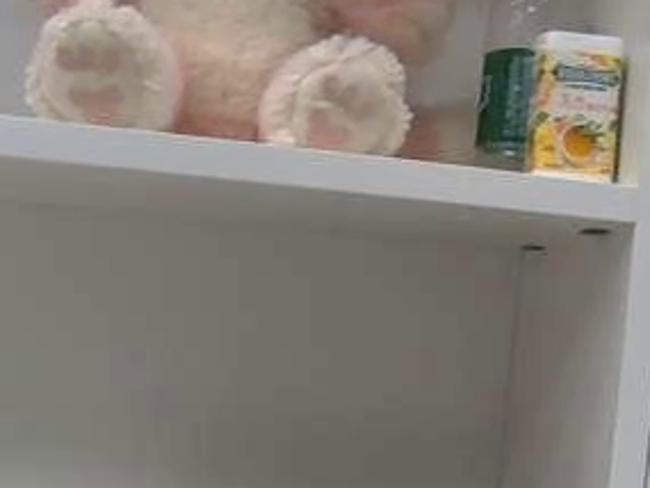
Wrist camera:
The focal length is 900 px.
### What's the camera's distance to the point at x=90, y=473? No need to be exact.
Depth: 64 centimeters.

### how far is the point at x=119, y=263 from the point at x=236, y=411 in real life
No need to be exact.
Looks like 13 centimeters.

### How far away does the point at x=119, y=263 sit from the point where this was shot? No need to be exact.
About 65 centimeters from the camera.

